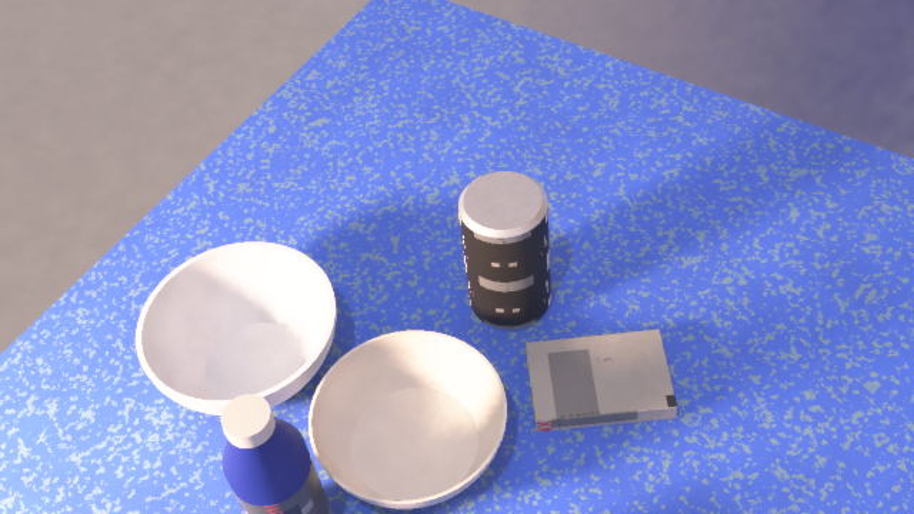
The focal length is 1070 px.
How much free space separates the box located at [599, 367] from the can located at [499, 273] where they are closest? About 2 cm.
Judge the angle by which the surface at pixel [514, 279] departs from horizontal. About 90°.
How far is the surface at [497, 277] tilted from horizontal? About 90°.
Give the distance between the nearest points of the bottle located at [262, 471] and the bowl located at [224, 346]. About 5 cm.
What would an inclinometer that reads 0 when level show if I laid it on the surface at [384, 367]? About 61°.
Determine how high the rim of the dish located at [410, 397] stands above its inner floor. About 4 cm.
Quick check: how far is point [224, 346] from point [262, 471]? About 24 cm.
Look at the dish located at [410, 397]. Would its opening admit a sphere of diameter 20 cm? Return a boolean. False
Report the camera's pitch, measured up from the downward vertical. About 40°.
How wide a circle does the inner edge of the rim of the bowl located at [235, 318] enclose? About 14 cm.
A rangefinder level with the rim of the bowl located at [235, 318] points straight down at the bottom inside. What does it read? About 6 cm.
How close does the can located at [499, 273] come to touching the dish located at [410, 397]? About 5 cm.
